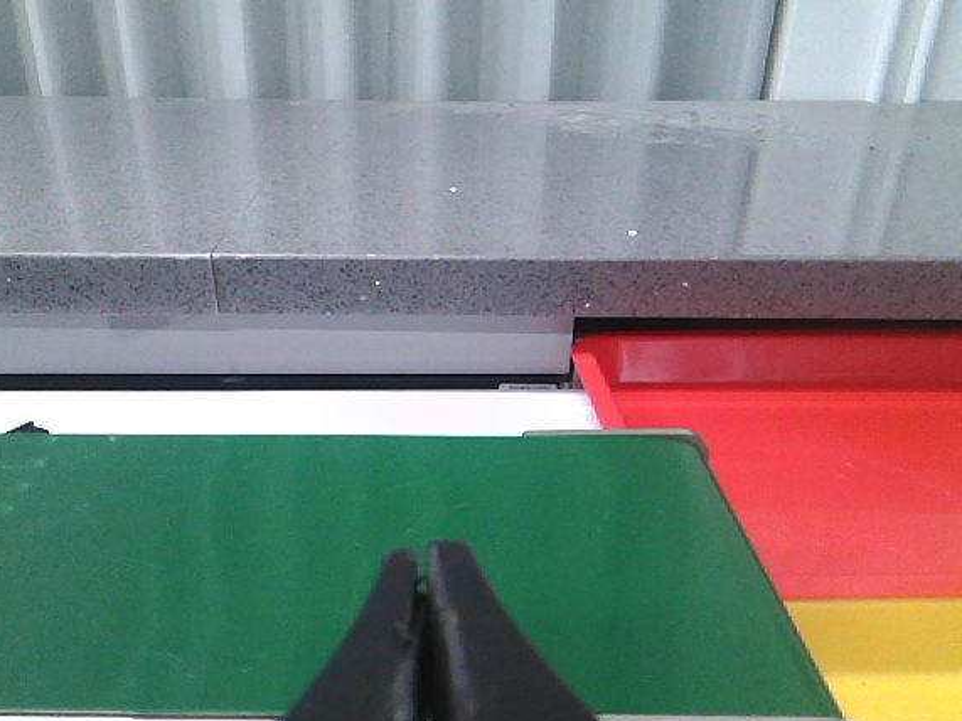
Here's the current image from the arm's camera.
> how much left or right till im lined up with the yellow tray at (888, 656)
I need it in m. Round it.
right by 0.18 metres
> How much should the hand move up or down, in its own frame, to line up with the yellow tray, in m? Round it.
down by 0.15 metres
